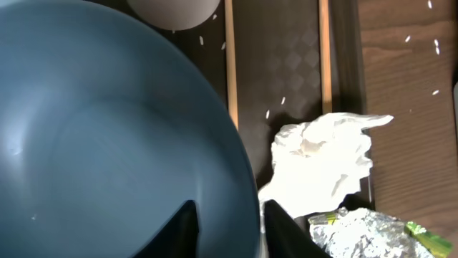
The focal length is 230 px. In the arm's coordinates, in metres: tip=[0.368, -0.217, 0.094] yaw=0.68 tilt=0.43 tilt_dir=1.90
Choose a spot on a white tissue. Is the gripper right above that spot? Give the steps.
White tissue: at (322, 163)
Where the gripper would land: (211, 164)
Error right in the image ≈ 0.084 m
Error up in the image ≈ 0.004 m
Image right, in the arm's axes = (cos(yaw), sin(yaw)) = (cos(0.68), sin(0.68)) = (0.778, 0.629)
Image up, in the arm's axes = (-sin(yaw), cos(yaw)) = (-0.629, 0.778)
Move = error right * image right + error up * image up = 0.084 * (0.778, 0.629) + 0.004 * (-0.629, 0.778) = (0.063, 0.056) m
Goal = tip + move = (0.368, -0.217) + (0.063, 0.056) = (0.431, -0.161) m
Distance to move = sqrt(0.063^2 + 0.056^2) = 0.084 m
Lined up (within 0.02 m)? 0.084 >= 0.02, so no
